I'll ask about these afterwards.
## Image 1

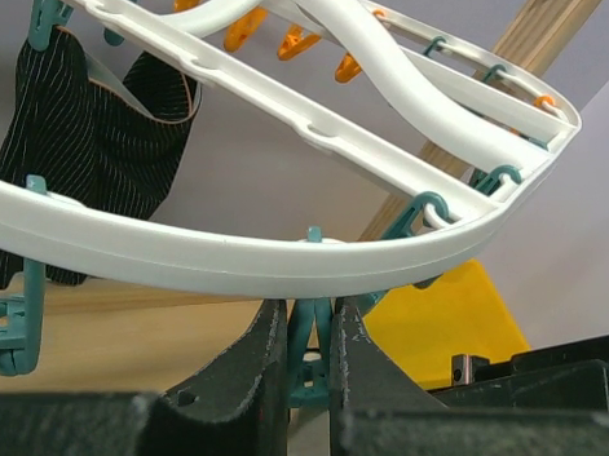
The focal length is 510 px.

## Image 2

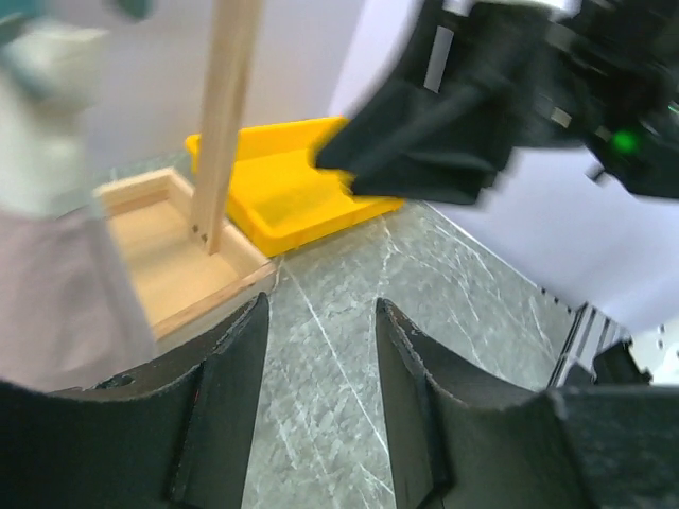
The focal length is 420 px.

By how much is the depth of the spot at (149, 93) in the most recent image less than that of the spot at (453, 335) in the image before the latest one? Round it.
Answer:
27 centimetres
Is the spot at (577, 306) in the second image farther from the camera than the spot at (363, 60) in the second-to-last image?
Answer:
Yes
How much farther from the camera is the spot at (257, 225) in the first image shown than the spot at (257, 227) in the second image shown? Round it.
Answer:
21 centimetres
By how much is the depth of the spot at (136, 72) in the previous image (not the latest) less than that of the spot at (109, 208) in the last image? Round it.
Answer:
10 centimetres
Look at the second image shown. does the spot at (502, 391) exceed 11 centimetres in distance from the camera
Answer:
No
